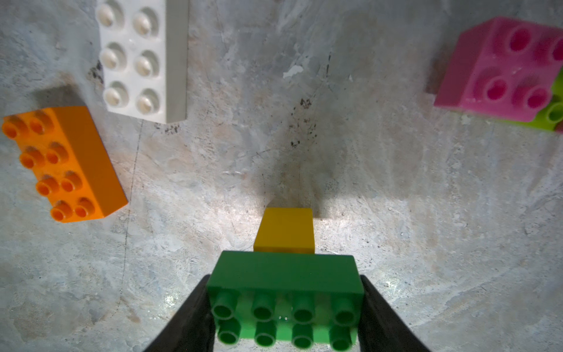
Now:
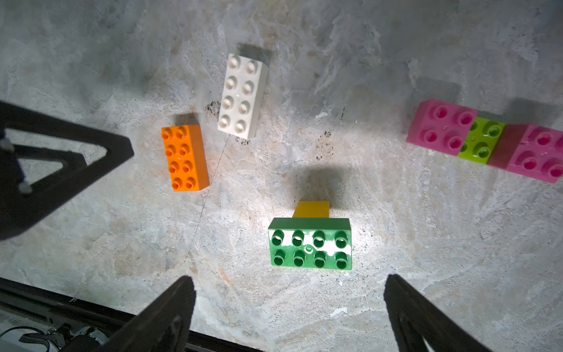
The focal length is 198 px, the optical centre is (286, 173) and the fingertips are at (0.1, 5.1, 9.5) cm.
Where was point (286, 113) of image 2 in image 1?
[233, 72]
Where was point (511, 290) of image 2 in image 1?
[553, 290]
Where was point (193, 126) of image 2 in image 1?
[69, 109]
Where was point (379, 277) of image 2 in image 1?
[389, 296]
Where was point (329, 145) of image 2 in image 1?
[309, 122]
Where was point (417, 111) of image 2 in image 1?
[457, 49]
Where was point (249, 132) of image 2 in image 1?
[167, 111]
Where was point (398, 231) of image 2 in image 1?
[415, 237]
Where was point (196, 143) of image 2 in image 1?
[83, 139]
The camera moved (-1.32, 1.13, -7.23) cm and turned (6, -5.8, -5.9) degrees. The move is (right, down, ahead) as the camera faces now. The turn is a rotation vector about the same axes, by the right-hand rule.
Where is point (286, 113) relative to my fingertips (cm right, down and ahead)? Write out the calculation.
In image 1: (233, 72)
Lens distortion: small
Corrected for the turn = (233, 72) rotated by (-6, 5.8, 5.9) degrees = (265, 95)
Shift in x = 265 - 286 = -21 px
Pixels from centre = 265 - 286 = -21 px
Depth = (focal length * move right - pixels from centre * move ahead) / shift = (198 * (-1.32) - (-21) * (-7.23)) / (-21) = (-261.36 - 151.83) / (-21) = -413.19 / (-21) = 19.7 cm
Right of the camera: about 0.0 cm
Down from the camera: about -5.6 cm
From the fingertips = (right, down, depth) - fingertips = (0.0, -5.6, 19.7) - (0.1, 5.1, 9.5) = (-0.1, -10.7, 10.2) cm
Between the fingers? no
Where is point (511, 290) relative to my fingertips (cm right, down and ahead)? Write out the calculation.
In image 1: (553, 290)
Lens distortion: small
Corrected for the turn = (553, 290) rotated by (-6, 5.8, 5.9) degrees = (629, 380)
Shift in x = 629 - 511 = 118 px
Pixels from centre = 629 - 286 = 343 px
Depth = (focal length * move right - pixels from centre * move ahead) / shift = (198 * (-1.32) - 343 * (-7.23)) / 118 = (-261.36 - (-2479.89)) / 118 = 2218.53 / 118 = 18.8 cm
Right of the camera: about 21.4 cm
Down from the camera: about 10.4 cm
From the fingertips = (right, down, depth) - fingertips = (21.4, 10.4, 18.8) - (0.1, 5.1, 9.5) = (21.3, 5.3, 9.3) cm
Between the fingers? no
